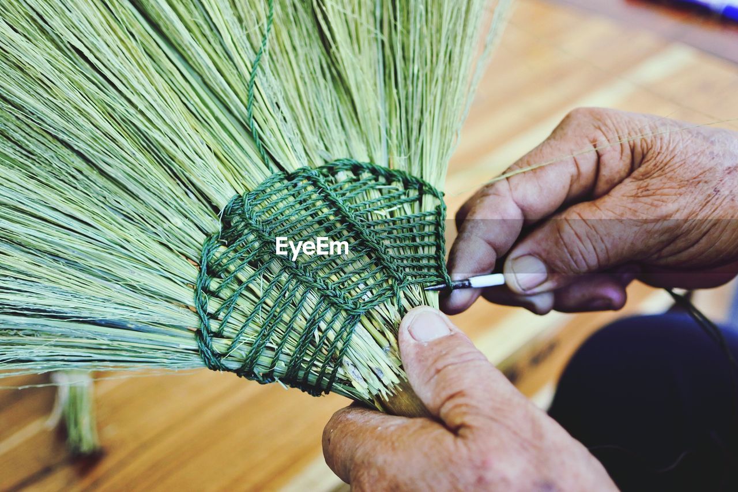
the needle at pixel (471, 282) to the surface at (2, 356) straight line ... 21 centimeters
straight-line distance the surface at (192, 222) to the surface at (695, 227) ... 25 centimeters
the needle depth from viewpoint ... 40 centimeters
nearer to lens (the surface at (233, 402) / the surface at (2, 356)) ... the surface at (2, 356)
